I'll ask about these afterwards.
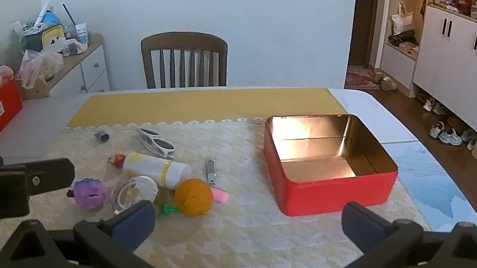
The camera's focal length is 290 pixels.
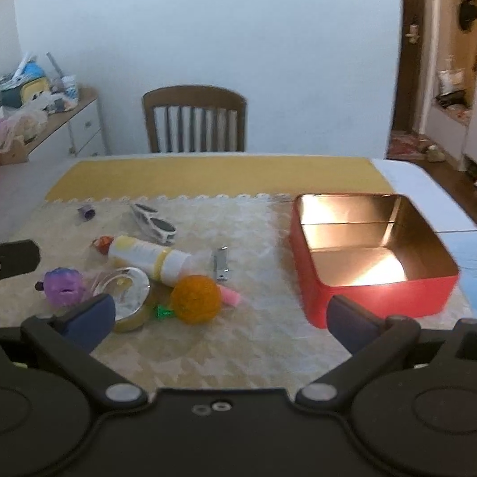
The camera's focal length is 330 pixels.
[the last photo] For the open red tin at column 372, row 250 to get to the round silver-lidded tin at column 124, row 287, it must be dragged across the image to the left.
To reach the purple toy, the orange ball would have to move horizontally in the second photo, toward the left.
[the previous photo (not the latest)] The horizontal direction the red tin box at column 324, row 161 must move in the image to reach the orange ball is left.
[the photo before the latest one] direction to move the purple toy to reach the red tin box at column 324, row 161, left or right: right
